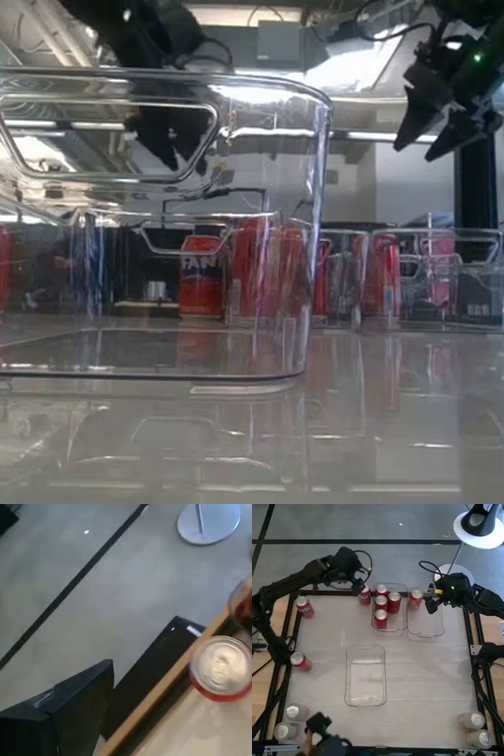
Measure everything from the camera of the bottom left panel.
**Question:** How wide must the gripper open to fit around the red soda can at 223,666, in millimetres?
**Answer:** Around 59 millimetres

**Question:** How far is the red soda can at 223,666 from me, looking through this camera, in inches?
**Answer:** Around 8.1 inches

